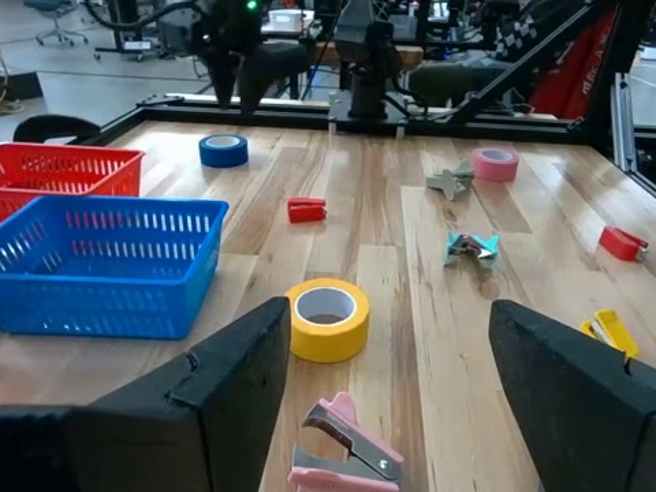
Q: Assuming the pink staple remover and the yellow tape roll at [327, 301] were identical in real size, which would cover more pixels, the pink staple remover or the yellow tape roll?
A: The pink staple remover
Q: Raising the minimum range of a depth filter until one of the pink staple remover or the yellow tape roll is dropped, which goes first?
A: The pink staple remover
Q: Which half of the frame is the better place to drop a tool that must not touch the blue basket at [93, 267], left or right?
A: Right
